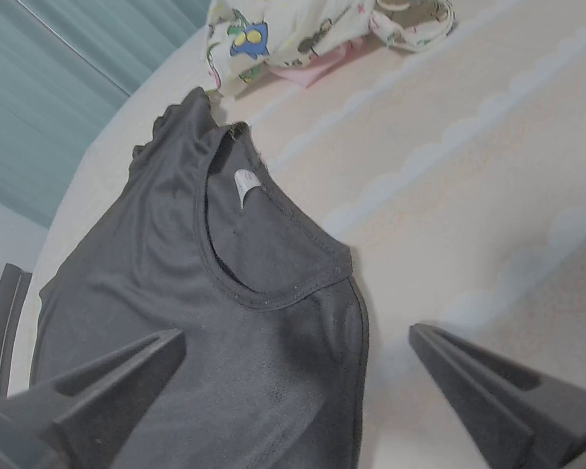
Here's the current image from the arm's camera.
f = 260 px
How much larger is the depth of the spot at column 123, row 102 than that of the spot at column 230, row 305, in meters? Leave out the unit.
1.15

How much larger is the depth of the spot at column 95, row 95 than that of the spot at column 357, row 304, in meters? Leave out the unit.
1.09

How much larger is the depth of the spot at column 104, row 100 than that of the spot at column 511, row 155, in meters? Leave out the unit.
1.15

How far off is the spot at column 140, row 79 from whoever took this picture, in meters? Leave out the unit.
1.23

